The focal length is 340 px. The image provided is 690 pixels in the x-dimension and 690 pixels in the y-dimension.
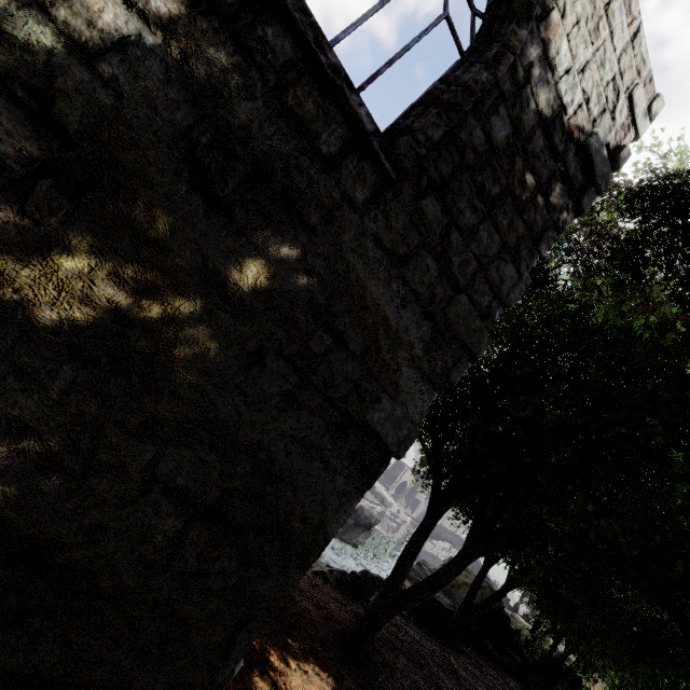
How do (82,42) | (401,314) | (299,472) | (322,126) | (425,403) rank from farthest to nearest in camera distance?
1. (425,403)
2. (401,314)
3. (299,472)
4. (322,126)
5. (82,42)

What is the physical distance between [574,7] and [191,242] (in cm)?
478

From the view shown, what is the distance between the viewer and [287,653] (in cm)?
614

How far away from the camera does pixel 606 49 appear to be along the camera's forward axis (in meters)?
4.08

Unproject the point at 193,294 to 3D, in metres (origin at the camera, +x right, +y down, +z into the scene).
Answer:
(-1.00, -0.33, 2.29)

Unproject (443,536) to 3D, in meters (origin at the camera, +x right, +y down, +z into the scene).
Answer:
(17.42, 33.80, 60.94)

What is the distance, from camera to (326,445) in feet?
9.71

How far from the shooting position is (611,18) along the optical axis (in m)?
4.05

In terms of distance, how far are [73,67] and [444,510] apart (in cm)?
952

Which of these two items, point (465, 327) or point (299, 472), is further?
point (465, 327)

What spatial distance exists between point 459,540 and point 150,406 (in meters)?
69.4

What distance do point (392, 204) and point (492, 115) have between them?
4.95ft

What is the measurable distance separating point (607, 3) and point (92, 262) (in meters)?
5.99

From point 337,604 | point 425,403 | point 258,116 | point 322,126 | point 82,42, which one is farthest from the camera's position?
point 337,604

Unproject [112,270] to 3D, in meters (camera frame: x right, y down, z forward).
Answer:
(-1.38, -0.45, 2.05)

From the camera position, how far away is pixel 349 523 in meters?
27.8

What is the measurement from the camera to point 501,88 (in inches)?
133

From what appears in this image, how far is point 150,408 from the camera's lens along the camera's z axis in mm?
2258

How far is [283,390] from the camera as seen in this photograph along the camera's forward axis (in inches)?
106

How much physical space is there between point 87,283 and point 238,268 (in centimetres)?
87

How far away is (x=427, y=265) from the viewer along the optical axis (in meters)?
3.23

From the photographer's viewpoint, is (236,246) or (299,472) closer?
(236,246)

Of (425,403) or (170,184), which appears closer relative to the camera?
(170,184)
